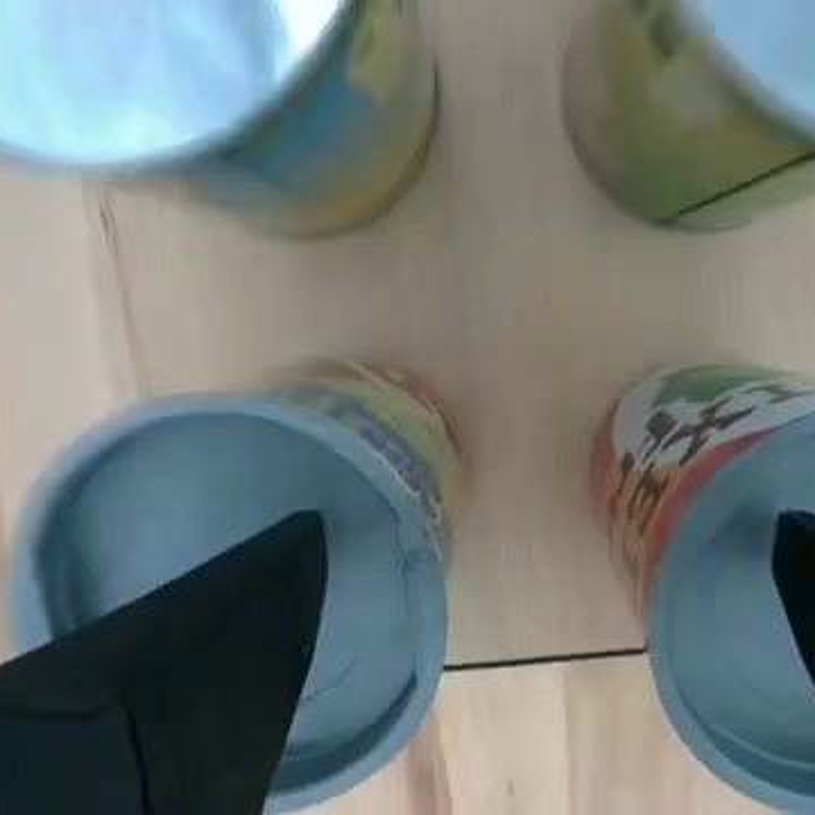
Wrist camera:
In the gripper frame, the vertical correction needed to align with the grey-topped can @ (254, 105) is 5.9 centimetres up.
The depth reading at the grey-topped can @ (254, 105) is 8.3 centimetres.
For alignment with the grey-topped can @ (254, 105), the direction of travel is left.
